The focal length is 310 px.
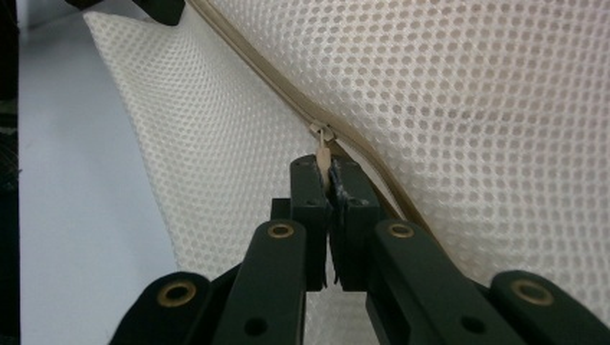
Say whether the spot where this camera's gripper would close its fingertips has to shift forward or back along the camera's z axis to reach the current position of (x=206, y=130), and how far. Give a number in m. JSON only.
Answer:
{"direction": "forward", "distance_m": 0.043}

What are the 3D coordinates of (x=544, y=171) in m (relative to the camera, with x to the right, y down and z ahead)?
(0.071, 0.000, 0.091)

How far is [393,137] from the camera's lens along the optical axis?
9.2 cm

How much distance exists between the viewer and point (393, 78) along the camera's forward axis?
0.307 ft

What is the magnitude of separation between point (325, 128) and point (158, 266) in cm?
10.6

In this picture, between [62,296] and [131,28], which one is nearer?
[62,296]

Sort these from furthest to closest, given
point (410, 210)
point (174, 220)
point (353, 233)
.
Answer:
point (174, 220) > point (410, 210) > point (353, 233)

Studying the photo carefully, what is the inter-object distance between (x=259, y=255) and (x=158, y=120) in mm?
127

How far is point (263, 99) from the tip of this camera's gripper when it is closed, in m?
0.049

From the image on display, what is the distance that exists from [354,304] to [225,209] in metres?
0.067

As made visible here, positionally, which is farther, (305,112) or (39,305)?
(39,305)

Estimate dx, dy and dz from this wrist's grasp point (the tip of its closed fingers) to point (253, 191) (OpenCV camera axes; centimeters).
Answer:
(-3.0, 0.2, 2.0)

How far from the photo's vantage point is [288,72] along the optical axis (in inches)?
4.39

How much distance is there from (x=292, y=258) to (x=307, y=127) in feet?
0.194

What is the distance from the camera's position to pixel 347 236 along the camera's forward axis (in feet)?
0.244

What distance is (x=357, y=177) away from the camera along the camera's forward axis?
8.6 cm

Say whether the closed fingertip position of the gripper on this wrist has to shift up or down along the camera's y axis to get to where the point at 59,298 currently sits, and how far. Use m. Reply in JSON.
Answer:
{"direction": "down", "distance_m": 0.054}

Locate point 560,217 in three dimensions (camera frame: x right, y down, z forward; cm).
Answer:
(7.3, 1.3, 8.9)

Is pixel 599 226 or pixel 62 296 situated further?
pixel 62 296

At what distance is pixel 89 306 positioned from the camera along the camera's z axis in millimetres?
144

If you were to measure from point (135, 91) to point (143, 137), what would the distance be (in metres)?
0.030

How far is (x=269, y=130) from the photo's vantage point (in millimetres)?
130

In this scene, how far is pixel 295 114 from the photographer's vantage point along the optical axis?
11.6 cm

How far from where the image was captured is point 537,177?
0.092 m

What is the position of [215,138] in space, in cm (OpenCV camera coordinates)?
(-4.3, -1.6, 15.2)

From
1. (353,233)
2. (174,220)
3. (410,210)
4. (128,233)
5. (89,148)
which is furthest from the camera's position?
(89,148)
